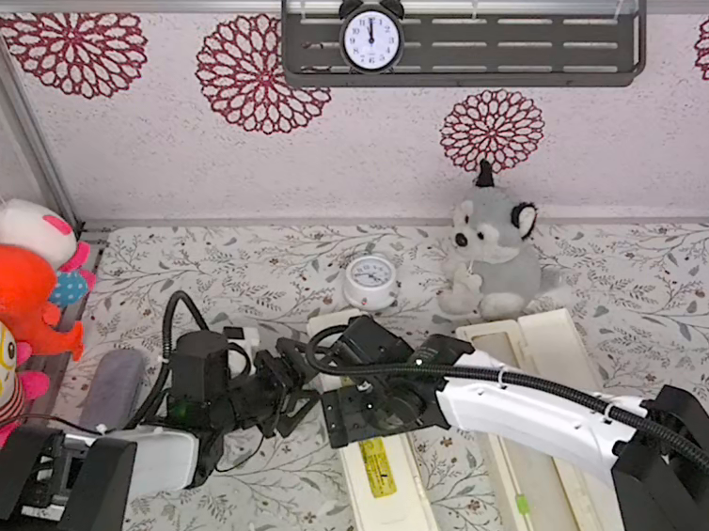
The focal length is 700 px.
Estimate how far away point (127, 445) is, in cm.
51.7
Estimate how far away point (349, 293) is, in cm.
112.1
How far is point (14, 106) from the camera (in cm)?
105.2
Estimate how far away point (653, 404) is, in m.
0.54
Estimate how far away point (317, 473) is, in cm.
94.7
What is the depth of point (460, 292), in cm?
107.1
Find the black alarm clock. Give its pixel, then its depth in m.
(370, 29), 0.911 m
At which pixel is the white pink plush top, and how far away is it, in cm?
(33, 226), 96.5 cm
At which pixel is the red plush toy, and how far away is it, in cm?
(14, 283), 89.0 cm
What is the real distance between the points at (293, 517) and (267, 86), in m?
0.64
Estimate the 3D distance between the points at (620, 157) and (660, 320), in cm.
28.5
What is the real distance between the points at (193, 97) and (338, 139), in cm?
23.7
